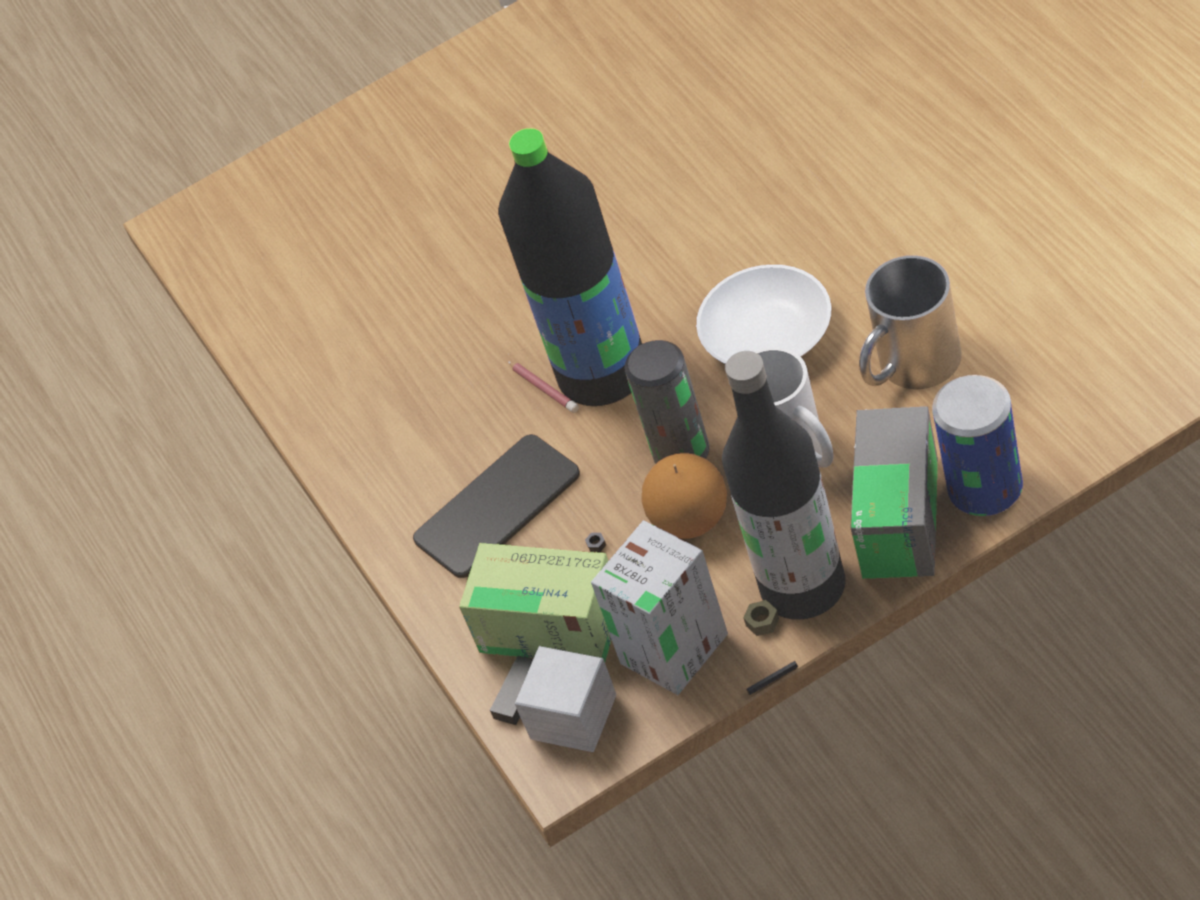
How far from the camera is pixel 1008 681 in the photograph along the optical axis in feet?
11.009

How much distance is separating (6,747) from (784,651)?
5.204 ft

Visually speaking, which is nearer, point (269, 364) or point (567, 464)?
point (567, 464)

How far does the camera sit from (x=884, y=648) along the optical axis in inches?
134.75

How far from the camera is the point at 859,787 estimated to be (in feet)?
10.855

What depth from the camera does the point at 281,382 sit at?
8.764ft

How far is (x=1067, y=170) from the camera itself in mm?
2625

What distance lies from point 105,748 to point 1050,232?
1577 mm

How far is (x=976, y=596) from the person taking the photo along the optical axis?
3.441 metres

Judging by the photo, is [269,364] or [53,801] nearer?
[269,364]

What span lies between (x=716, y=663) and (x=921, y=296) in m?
0.403

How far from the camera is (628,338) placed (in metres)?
2.527

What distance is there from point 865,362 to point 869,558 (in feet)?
0.626

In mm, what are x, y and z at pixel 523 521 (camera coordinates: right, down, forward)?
(-69, 65, 2493)

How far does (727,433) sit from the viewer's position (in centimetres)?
251.6

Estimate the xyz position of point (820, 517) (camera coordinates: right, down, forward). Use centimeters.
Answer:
(18.3, 5.6, 228.8)

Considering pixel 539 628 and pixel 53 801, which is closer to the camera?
pixel 539 628

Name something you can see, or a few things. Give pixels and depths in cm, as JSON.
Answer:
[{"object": "mug", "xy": [911, 324], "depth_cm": 243.0}, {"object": "box", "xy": [660, 607], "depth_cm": 226.5}]
